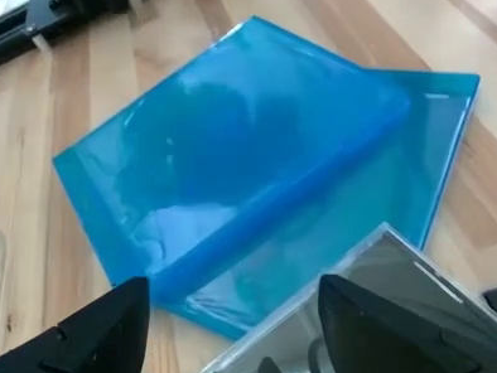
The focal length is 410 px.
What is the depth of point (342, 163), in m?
0.214
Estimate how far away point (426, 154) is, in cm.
20.1
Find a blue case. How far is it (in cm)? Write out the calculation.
Pixel: (189, 174)
Opposite edges: (93, 246), (350, 63)
Apparent size = √((350 - 93)² + (246 - 63)²) = 315 px
Real size ≈ 18.2 cm
Distance from the camera = focal length · real size / apparent size = 410 · 18.2 / 315 = 23.7 cm
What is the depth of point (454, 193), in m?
0.198
